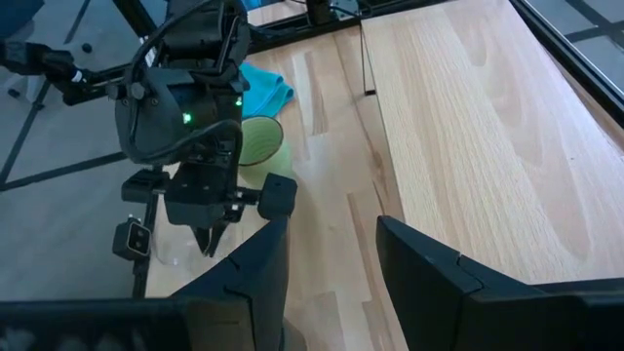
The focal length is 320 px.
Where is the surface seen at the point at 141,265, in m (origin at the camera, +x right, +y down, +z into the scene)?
(-0.260, 0.138, 0.485)

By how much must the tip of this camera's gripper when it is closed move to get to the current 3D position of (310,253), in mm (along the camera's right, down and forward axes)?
(-11, 90, 337)

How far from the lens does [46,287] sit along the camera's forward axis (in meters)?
1.466

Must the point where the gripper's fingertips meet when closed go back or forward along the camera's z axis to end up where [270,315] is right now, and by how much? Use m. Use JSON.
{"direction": "back", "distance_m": 0.034}

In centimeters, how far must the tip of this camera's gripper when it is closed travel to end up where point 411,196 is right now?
21.0

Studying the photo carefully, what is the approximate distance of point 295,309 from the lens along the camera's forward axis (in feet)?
1.346

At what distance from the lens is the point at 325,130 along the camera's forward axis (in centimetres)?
56.1

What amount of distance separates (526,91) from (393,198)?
0.688 feet

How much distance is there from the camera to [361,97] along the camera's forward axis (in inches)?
22.96

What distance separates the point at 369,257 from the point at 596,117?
40.2cm

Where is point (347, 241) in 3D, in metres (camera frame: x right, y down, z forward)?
(0.051, 0.091, 0.445)

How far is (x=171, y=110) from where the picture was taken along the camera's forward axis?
0.236 m

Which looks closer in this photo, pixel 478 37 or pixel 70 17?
pixel 478 37

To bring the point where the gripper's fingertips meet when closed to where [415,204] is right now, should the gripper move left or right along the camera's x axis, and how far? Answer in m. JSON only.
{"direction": "right", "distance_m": 0.087}

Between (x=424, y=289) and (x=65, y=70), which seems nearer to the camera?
(x=424, y=289)

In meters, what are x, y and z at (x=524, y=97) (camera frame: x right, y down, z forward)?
(0.227, -0.084, 0.336)

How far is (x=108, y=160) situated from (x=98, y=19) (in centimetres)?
181.6

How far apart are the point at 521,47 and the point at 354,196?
11.08 inches

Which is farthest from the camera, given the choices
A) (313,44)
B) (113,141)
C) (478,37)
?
(113,141)

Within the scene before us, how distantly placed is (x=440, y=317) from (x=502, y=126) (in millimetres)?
315

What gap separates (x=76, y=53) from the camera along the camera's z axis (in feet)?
8.503

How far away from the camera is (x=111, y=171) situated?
179.2 cm

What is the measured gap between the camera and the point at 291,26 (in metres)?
0.726

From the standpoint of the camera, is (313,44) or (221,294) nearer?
(221,294)

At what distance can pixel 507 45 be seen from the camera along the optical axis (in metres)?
0.380

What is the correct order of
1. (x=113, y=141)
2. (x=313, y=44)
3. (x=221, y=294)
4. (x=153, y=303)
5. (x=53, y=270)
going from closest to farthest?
1. (x=153, y=303)
2. (x=221, y=294)
3. (x=313, y=44)
4. (x=53, y=270)
5. (x=113, y=141)
